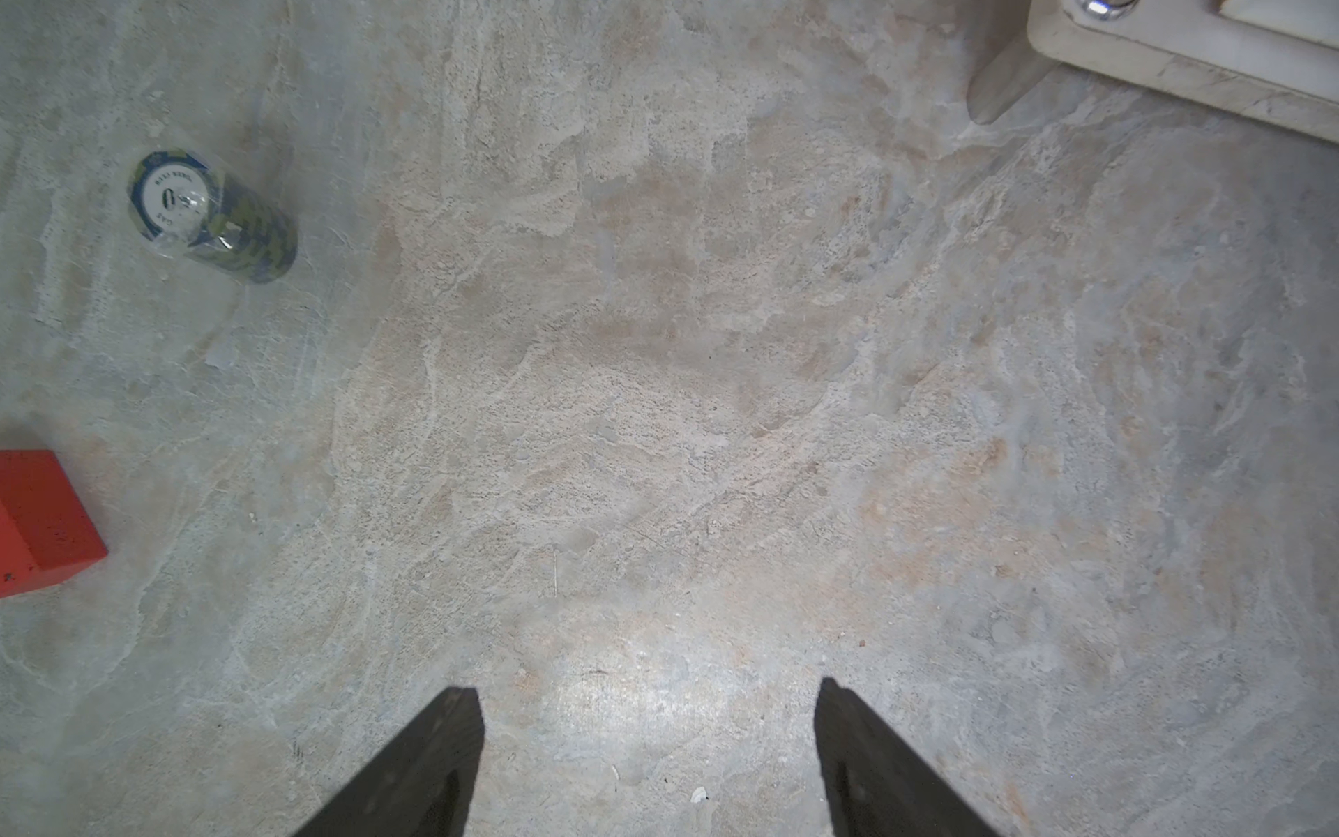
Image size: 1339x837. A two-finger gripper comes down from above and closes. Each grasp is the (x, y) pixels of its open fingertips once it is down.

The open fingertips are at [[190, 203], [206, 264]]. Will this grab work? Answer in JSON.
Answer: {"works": false, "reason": "too_narrow"}

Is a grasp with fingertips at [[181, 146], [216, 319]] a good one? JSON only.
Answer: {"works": true}

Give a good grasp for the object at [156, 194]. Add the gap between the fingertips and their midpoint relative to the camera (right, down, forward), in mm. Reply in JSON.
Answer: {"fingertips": [[199, 296], [262, 160]], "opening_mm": 65, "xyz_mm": [-194, -90, 216]}

